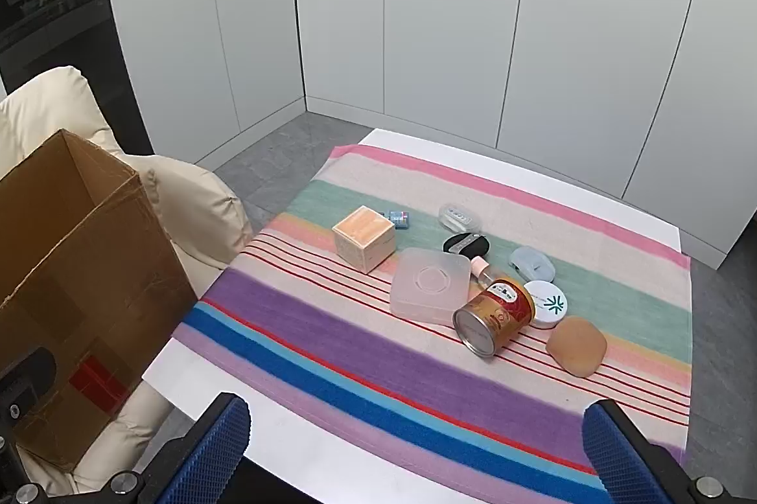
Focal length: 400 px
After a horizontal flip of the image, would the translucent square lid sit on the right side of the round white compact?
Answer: yes
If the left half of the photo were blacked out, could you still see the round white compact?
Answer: yes
